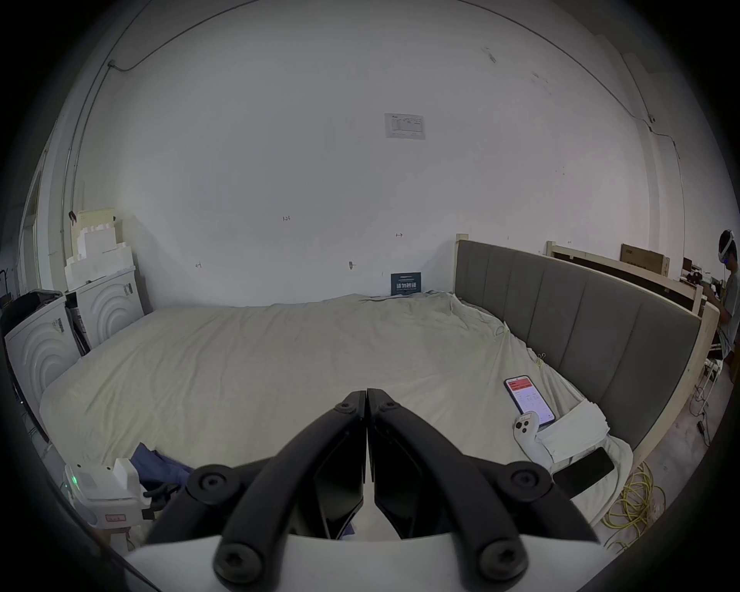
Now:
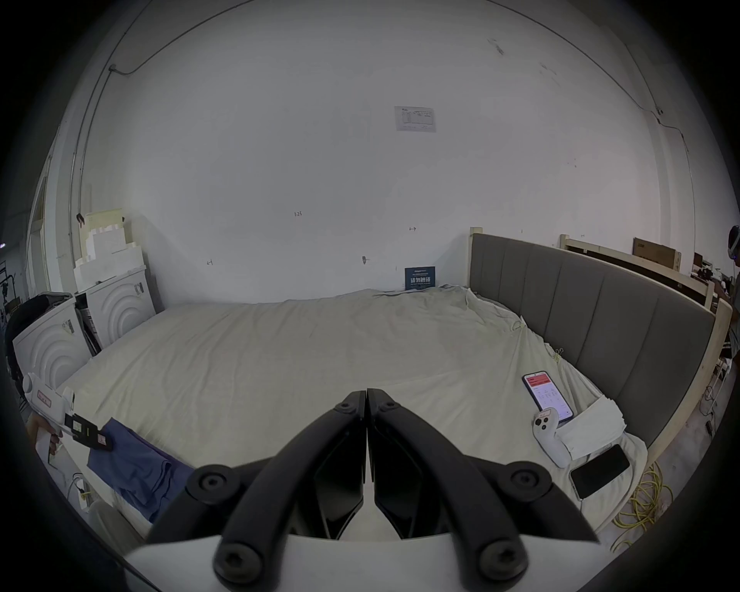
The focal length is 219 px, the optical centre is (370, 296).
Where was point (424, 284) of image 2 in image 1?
[410, 290]
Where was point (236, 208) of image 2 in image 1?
[226, 211]
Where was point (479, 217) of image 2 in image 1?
[465, 224]
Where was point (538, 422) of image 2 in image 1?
[518, 425]
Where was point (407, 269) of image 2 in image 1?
[393, 275]
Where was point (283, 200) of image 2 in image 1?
[272, 205]
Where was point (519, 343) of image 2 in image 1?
[502, 348]
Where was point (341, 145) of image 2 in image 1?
[331, 151]
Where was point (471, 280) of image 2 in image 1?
[456, 285]
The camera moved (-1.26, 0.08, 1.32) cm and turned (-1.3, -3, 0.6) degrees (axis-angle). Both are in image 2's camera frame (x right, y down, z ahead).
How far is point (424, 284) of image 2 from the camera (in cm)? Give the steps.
In image 1: (410, 290)
Lens distortion: small
Corrected for the turn = (410, 290) rotated by (1.3, 3, -0.6) degrees = (422, 284)
Disparity in x = 422 − 424 = -2 px, too small to triangulate
Depth by eye ≈ 122.9 cm
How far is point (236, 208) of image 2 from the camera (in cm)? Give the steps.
In image 1: (226, 211)
Lens distortion: too large to triangulate
Depth by eye ≈ 104.1 cm
